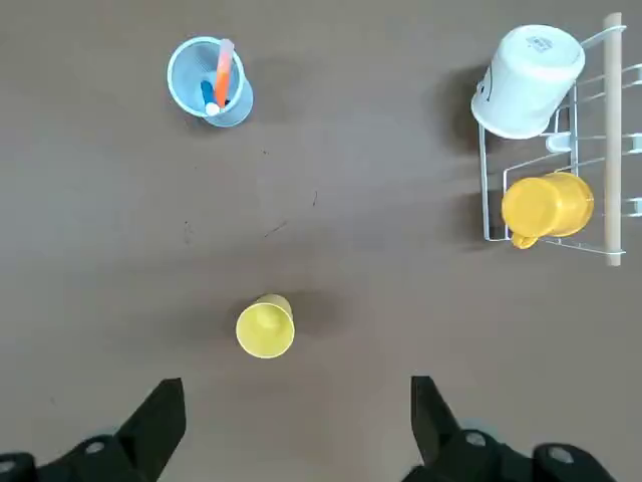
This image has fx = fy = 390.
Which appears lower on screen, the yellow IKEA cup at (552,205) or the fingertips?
In the image, the fingertips appear lower than the yellow IKEA cup at (552,205).

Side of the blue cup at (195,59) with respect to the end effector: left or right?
It's left for the blue cup at (195,59).

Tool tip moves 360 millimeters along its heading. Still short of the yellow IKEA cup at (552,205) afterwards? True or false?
false

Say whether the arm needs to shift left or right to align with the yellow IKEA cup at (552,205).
The answer is right.

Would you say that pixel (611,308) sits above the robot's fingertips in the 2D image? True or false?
True.

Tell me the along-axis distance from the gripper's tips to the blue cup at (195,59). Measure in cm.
34.7 centimeters forward.

